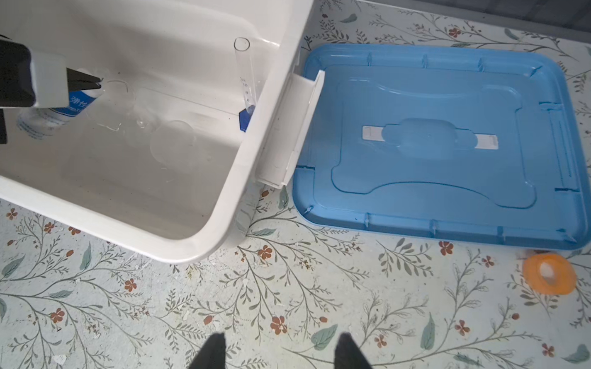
For this image, determine the depth of the blue lid near (444, 141). I need it in centimetres. Number only.
36.5
Quick one: depth of the point at (418, 166), in centimetres? Number only.
35.5
Which is closest to the camera between the point at (336, 2) and the point at (13, 17)?
point at (13, 17)
What depth would a depth sensor at the camera report for the counter near (112, 313), in centimetres? Number only.
30.7
If you measured from the camera, how much farther would the point at (93, 171) be than the point at (298, 360), in centimetres? Number only.
6.4
How far away does the point at (299, 229) sit from the point where this was shot, in centimetres? Number only.
33.7
Does the point at (103, 290) lie beyond 10cm of the camera? Answer yes or no.
yes
